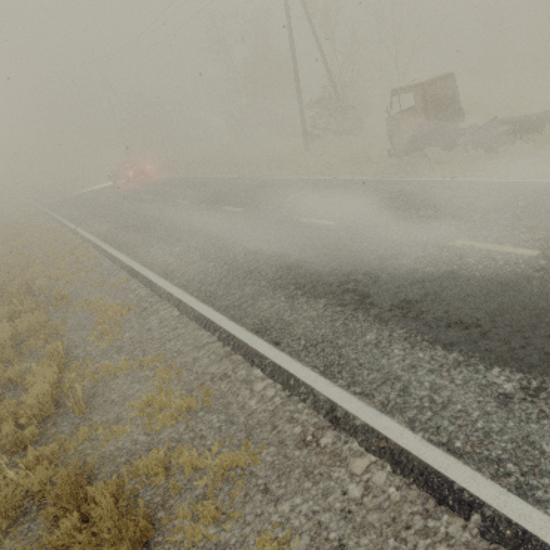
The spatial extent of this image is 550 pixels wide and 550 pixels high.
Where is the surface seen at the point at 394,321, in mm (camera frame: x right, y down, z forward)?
(1569, 594, 6053)

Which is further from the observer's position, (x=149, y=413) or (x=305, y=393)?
(x=149, y=413)

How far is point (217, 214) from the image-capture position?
15.4 m

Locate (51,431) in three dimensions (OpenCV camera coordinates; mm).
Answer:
(-2866, 2021, 6816)

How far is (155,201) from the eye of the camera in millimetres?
22118

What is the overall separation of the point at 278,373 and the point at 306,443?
1308 millimetres

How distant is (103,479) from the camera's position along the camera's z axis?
5.52m

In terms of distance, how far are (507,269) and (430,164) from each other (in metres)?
9.44

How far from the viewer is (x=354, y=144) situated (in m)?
18.8

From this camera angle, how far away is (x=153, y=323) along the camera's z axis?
9247 mm

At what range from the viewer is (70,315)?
1118 cm

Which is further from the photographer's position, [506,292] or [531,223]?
[531,223]

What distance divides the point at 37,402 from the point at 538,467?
6483mm

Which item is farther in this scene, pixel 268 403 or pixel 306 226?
pixel 306 226

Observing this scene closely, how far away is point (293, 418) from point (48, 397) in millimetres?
3772

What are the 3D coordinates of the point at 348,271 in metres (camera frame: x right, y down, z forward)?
(1.28, -0.08, 7.97)

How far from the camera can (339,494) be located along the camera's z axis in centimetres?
421

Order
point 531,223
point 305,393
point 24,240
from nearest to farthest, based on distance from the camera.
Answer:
point 305,393, point 531,223, point 24,240

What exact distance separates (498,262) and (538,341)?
6.74ft

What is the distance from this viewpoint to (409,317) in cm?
602

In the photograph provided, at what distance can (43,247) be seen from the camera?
19986mm

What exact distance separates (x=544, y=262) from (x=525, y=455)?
11.1 feet

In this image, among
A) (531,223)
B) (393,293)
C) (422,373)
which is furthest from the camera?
(531,223)
